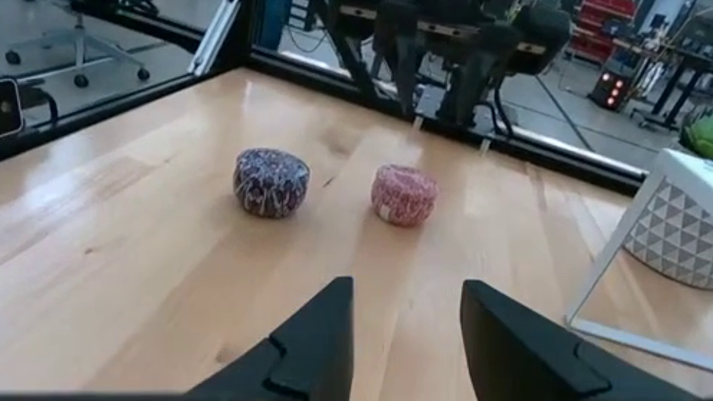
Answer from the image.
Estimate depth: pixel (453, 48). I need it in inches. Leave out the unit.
15.2
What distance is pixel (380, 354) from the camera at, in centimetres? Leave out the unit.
28.8
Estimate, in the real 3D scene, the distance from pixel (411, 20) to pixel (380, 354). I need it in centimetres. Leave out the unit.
25.6
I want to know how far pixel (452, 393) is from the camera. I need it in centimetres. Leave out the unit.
27.6
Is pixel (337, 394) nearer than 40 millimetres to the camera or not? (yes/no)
No
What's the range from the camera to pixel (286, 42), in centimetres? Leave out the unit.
79.2
